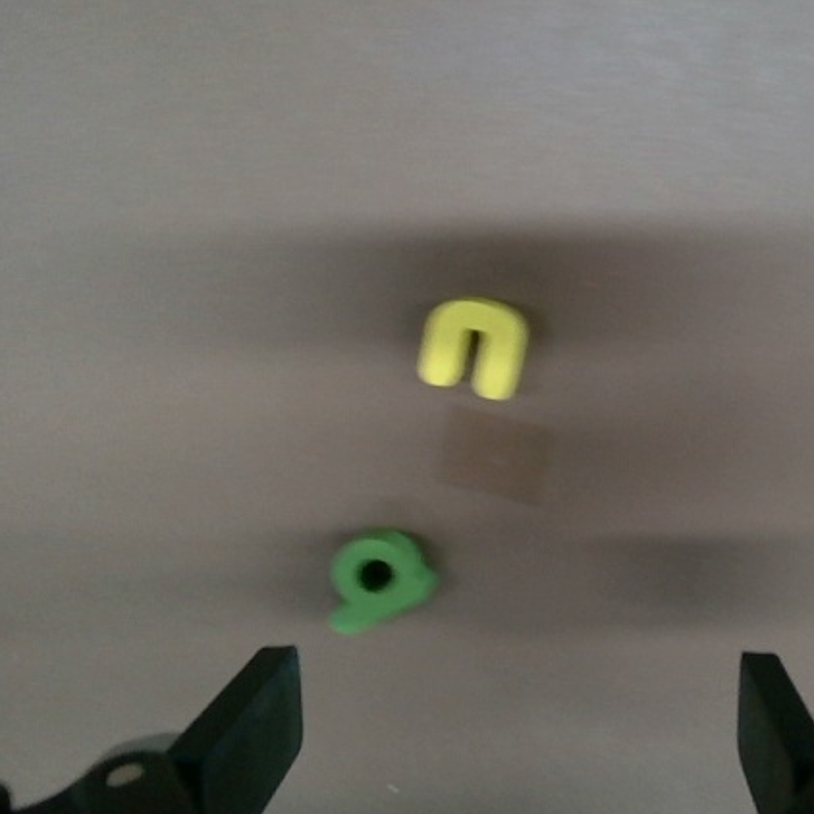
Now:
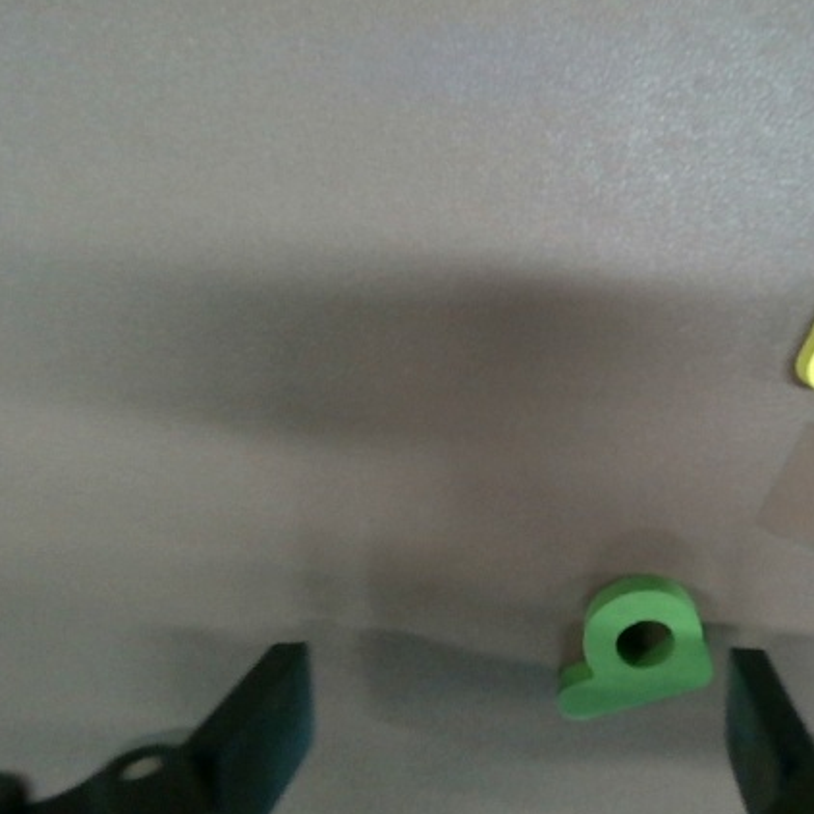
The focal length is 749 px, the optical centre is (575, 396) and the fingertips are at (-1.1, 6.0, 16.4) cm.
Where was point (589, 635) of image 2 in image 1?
[336, 576]
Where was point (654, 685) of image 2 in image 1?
[390, 603]
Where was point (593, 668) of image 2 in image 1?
[346, 597]
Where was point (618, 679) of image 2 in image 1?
[365, 603]
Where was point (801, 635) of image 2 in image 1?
[494, 553]
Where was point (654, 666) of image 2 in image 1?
[386, 590]
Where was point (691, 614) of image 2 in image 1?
[405, 551]
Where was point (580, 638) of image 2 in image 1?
[332, 579]
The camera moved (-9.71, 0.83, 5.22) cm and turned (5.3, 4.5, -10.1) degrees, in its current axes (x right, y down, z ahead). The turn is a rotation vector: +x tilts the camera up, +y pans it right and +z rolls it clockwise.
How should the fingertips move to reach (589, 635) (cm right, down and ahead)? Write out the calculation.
Same point in image 1: (336, 576)
Lens distortion: small
Without the rotation = (336, 576) rotated by (-5.3, -4.5, 10.1) degrees = (227, 604)
Parallax in x = 227 - 589 = -362 px
Pixels from centre = 227 - 575 = -348 px
Depth = (focal length * move right - pixels from centre * move ahead) / parallax = (749 * (-9.71) - (-348) * 5.22) / (-362) = (-7272.79 - (-1816.56)) / (-362) = -5456.23 / (-362) = 15.1 cm
Right of the camera = (x - centre x) * depth / focal length = (589 - 575) * 15.1 / 749 = 0.3 cm
Down from the camera = (y - centre y) * depth / focal length = (635 - 396) * 15.1 / 749 = 4.8 cm
Offset = (right, down, depth) - fingertips = (0.3, 4.8, 15.1) - (-1.1, 6.0, 16.4) = (1.4, -1.2, -1.3) cm
Between the fingers? maybe
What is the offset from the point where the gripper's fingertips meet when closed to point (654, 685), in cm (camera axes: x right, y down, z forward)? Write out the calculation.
Same point in image 1: (390, 603)
Lens distortion: small
Without the rotation = (390, 603) rotated by (-5.3, -4.5, 10.1) degrees = (278, 642)
Parallax in x = 278 - 654 = -376 px
Pixels from centre = 278 - 575 = -297 px
Depth = (focal length * move right - pixels from centre * move ahead) / parallax = (749 * (-9.71) - (-297) * 5.22) / (-376) = (-7272.79 - (-1550.34)) / (-376) = -5722.45 / (-376) = 15.2 cm
Right of the camera = (x - centre x) * depth / focal length = (654 - 575) * 15.2 / 749 = 1.6 cm
Down from the camera = (y - centre y) * depth / focal length = (685 - 396) * 15.2 / 749 = 5.9 cm
Offset = (right, down, depth) - fingertips = (1.6, 5.9, 15.2) - (-1.1, 6.0, 16.4) = (2.7, -0.1, -1.2) cm
Between the fingers? maybe
